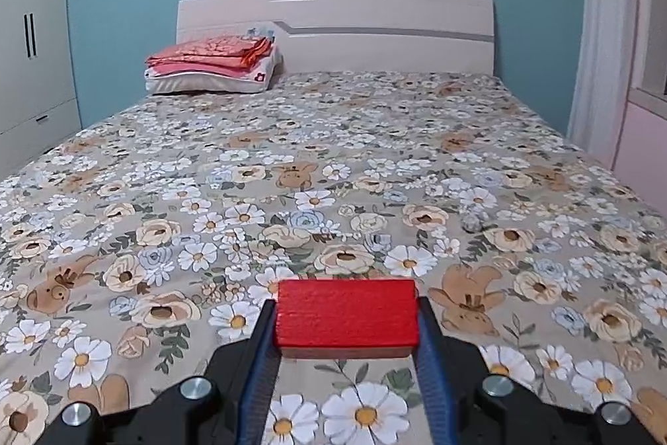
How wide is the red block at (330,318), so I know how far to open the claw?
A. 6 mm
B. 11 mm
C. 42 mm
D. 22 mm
D
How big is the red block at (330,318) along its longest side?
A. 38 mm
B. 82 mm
A
